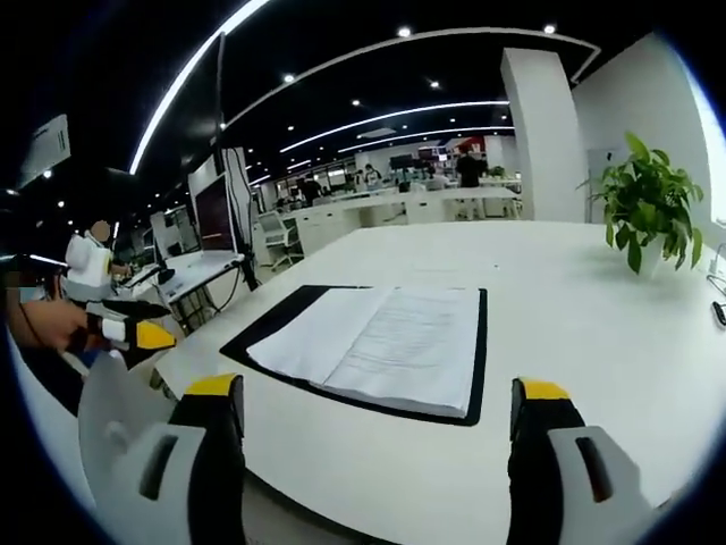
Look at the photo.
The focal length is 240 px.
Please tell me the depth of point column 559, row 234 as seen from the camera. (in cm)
Its depth is about 71.4cm.
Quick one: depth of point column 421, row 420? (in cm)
That's 23.0cm.
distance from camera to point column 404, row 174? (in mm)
Maybe 5395mm.
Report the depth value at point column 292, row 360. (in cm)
It's roughly 36.0cm from the lens.
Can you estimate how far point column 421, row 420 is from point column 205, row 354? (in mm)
Somewhere around 452mm.
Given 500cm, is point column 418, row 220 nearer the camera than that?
yes
